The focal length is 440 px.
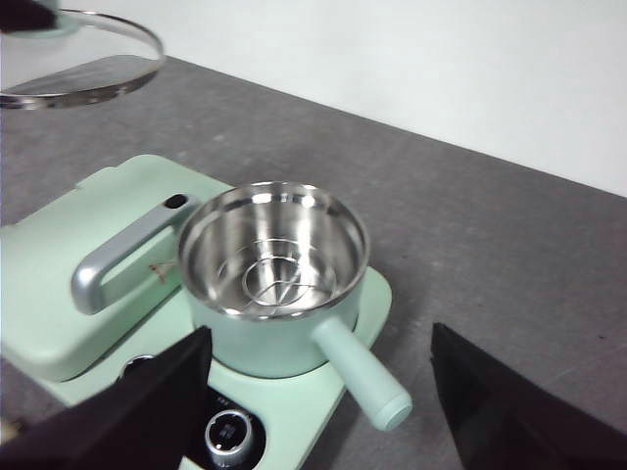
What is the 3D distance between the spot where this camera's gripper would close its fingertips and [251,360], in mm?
243

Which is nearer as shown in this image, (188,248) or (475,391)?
(475,391)

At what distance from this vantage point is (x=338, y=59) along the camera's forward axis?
76.9 centimetres

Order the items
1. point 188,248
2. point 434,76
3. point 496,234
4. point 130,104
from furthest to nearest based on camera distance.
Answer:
1. point 130,104
2. point 434,76
3. point 496,234
4. point 188,248

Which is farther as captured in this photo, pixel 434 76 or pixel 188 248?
pixel 434 76

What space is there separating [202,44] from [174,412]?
921 millimetres

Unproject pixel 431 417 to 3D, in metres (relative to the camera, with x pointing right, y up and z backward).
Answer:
(0.101, -0.169, -0.407)

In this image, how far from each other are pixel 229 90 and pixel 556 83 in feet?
1.83

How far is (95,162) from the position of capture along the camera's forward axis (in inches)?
26.17

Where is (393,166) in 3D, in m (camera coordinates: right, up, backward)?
(0.114, 0.105, -0.696)

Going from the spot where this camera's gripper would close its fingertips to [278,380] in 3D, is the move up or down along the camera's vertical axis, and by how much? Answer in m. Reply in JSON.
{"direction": "down", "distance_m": 0.092}

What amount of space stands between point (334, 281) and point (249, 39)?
0.61 m

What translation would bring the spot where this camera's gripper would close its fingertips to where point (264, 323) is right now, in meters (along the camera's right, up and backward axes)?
(-0.041, -0.034, -0.188)

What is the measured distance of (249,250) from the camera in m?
0.42

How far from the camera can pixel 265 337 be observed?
0.32 m

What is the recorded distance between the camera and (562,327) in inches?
19.12

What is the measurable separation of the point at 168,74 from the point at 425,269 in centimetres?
66.1

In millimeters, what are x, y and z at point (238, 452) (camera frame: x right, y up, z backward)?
(-57, -153, -309)

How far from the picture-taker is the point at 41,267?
39.8 cm

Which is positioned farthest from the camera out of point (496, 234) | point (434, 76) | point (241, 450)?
point (434, 76)

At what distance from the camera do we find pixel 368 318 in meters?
0.42

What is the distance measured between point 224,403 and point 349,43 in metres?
0.61

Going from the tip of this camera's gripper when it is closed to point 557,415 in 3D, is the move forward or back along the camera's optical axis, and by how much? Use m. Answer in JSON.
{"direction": "back", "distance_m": 0.047}

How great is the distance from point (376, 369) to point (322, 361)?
7.9cm

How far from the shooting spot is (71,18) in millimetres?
346

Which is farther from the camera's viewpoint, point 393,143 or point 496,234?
point 393,143

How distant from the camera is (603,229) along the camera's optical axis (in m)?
0.61
